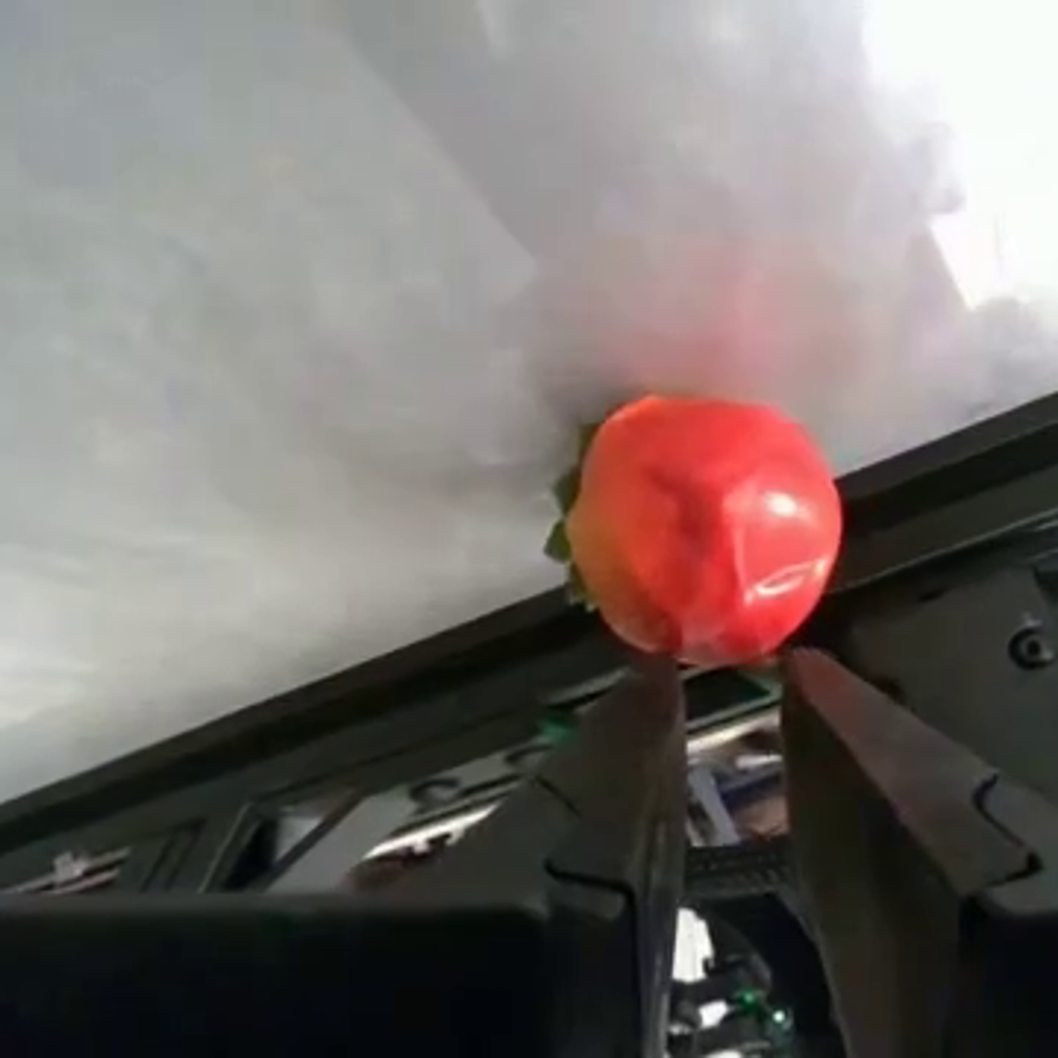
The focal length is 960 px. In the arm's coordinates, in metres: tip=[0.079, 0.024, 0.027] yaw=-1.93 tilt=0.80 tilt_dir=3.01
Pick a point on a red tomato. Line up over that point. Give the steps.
Red tomato: pixel (700, 530)
Where the gripper would land: (659, 424)
Offset right in the picture: about -0.001 m
Offset up in the picture: about 0.014 m (as if seen from straight overhead; perspective puts the point's pixel below the landing spot)
Picture right, in the arm's axes = (cos(yaw), sin(yaw)) = (cos(-1.93), sin(-1.93)) = (-0.352, -0.936)
Picture up, in the arm's axes = (-sin(yaw), cos(yaw)) = (0.936, -0.352)
Move = offset right * picture right + offset up * picture up = -0.001 * (-0.352, -0.936) + 0.014 * (0.936, -0.352) = (0.013, -0.004) m
New position = tip + move = (0.079, 0.024) + (0.013, -0.004) = (0.092, 0.020) m
Distance to move = sqrt(0.013^2 + (-0.004)^2) = 0.014 m
Lined up before moving (within 0.02 m)? 0.014 < 0.02, so yes
